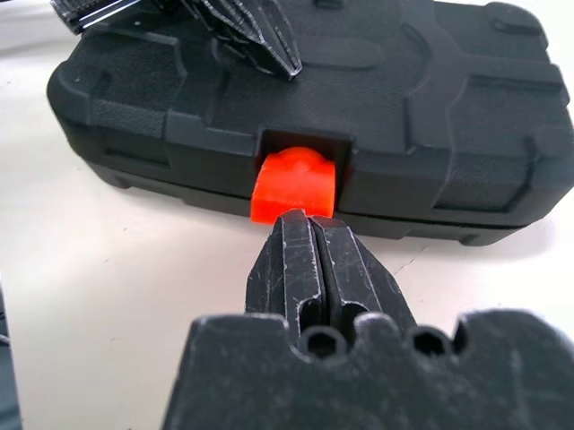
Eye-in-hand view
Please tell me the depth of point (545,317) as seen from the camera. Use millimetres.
160 millimetres
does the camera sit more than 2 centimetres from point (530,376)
yep
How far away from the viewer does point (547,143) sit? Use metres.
0.14 metres
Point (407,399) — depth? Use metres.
0.04 metres
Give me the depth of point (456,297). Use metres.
0.16 metres
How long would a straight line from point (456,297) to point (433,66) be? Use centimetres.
10 centimetres
